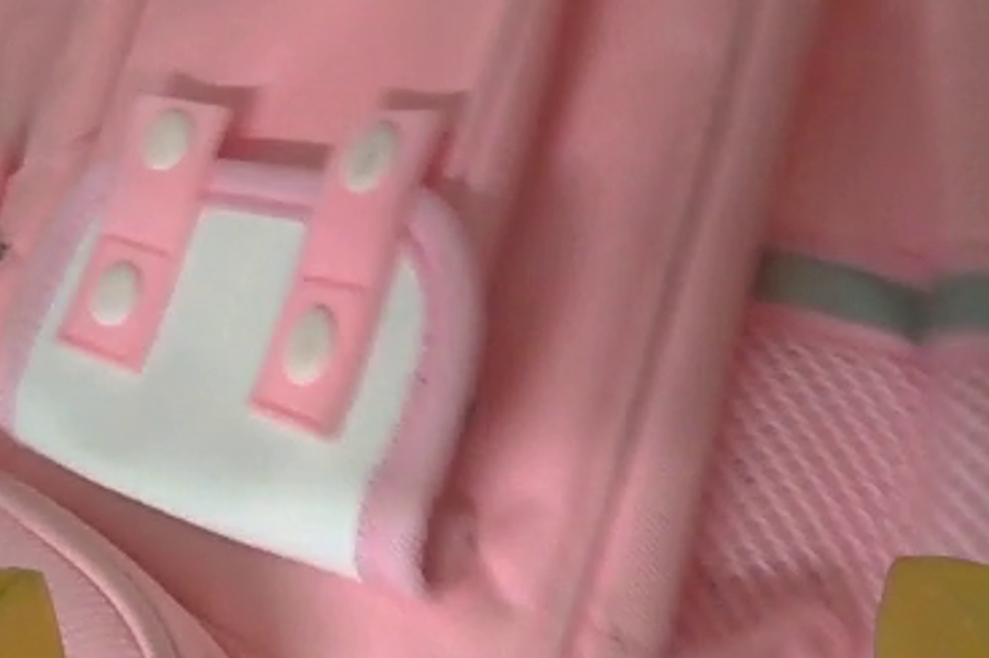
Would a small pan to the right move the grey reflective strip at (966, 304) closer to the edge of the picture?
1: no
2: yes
1
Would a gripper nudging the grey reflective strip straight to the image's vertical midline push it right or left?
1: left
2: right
1
